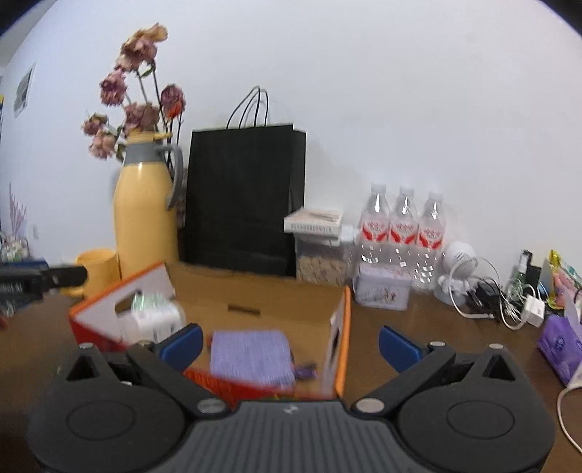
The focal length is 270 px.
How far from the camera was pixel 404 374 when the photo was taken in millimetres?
69

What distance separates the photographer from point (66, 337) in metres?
0.308

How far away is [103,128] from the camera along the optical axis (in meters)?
0.553

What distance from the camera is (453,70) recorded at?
419mm

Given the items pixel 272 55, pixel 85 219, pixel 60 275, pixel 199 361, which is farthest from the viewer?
pixel 85 219

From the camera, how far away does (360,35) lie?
0.454 m

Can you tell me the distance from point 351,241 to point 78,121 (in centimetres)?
118.8

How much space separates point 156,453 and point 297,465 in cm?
2.7

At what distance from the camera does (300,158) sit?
54.2cm

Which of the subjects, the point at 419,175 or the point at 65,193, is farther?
the point at 65,193

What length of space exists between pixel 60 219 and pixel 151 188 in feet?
3.248

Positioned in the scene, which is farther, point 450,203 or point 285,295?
point 450,203

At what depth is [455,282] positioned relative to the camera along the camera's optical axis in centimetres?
52.1

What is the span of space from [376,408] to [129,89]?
1.035 metres

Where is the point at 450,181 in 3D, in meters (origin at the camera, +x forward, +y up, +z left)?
(0.510, 0.183, -0.356)

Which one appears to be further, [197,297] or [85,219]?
[85,219]

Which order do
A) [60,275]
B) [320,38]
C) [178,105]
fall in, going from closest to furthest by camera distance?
[60,275] < [178,105] < [320,38]

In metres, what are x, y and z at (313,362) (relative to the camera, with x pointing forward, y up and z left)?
(0.332, -0.129, -0.029)

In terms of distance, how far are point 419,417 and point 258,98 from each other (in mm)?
669

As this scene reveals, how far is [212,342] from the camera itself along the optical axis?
33.8 cm

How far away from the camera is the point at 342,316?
0.340 metres

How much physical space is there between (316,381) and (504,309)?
1.505 ft

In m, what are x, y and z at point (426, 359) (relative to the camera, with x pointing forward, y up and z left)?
(0.076, -0.032, -0.044)
